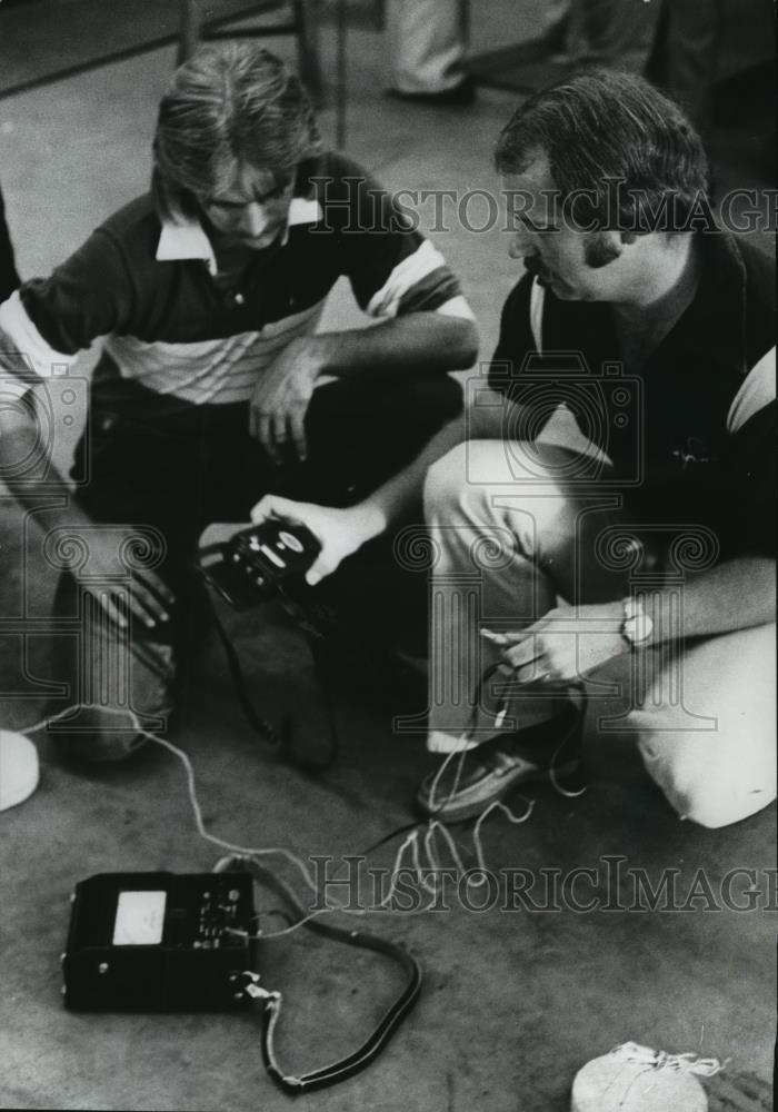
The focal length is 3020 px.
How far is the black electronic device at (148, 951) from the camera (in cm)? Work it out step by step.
Edge pixels: (65, 942), (256, 942)
Physical span ≈ 22.8 cm
Span in the image = 256 - 65 = 191 px
Depth = focal length * physical span / span in the image = 3020 * 22.8 / 191 = 360.5 cm
